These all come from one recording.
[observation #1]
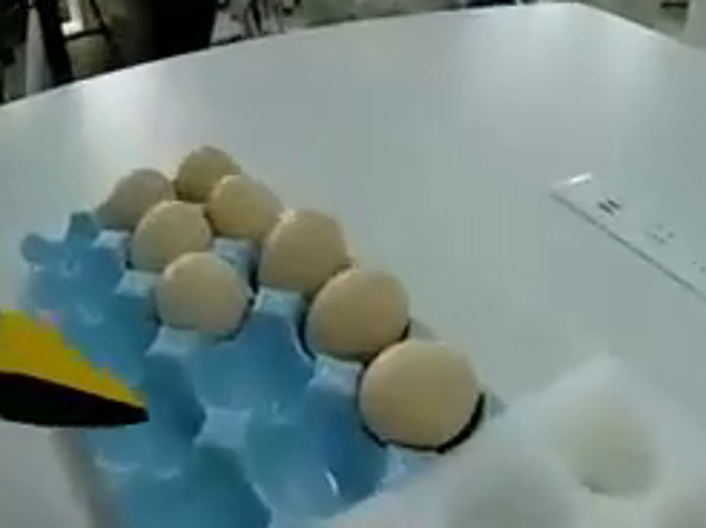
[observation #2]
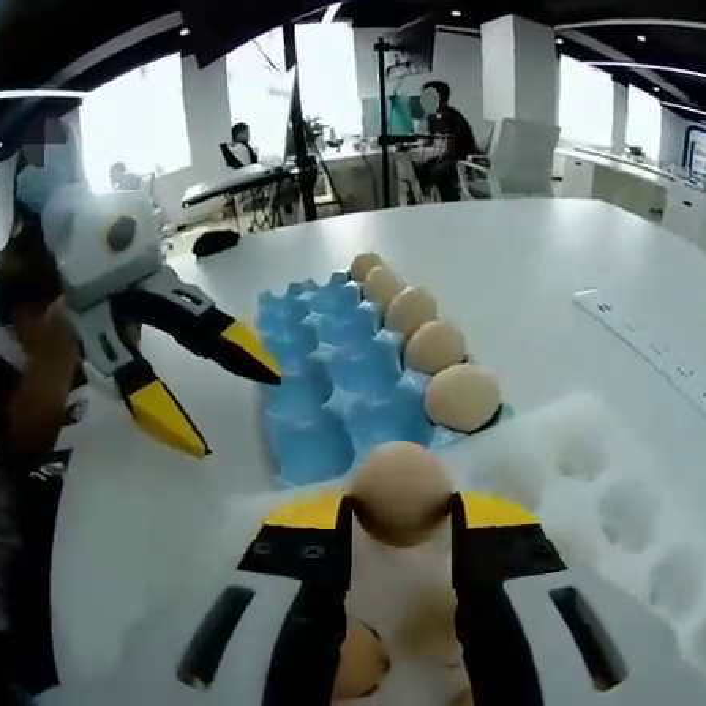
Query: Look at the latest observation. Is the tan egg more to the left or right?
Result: right
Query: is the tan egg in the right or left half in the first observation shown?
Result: left
